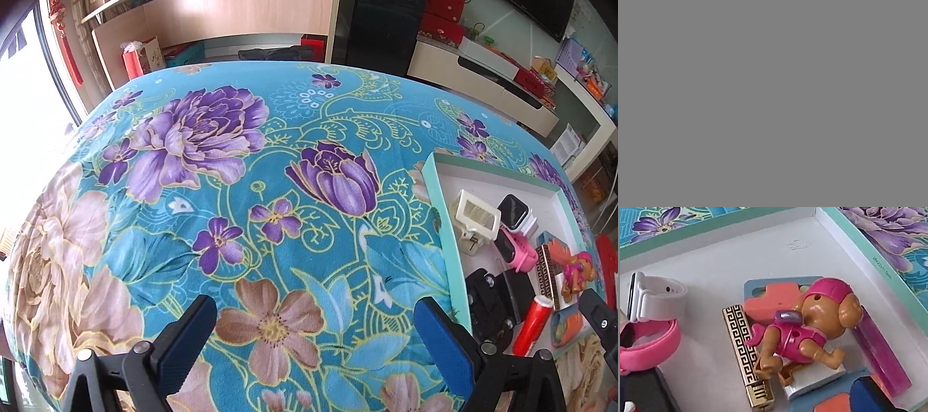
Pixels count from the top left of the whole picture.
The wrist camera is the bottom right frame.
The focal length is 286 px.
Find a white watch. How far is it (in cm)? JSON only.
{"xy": [660, 297], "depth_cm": 19.8}
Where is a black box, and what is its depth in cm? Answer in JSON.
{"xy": [662, 406], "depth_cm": 16.6}
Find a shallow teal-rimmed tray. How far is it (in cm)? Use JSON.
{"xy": [887, 271], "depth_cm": 22.4}
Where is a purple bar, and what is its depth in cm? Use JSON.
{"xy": [881, 352], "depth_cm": 19.5}
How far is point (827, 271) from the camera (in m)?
0.259
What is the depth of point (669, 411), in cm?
16.4
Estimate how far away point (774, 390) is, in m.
0.192
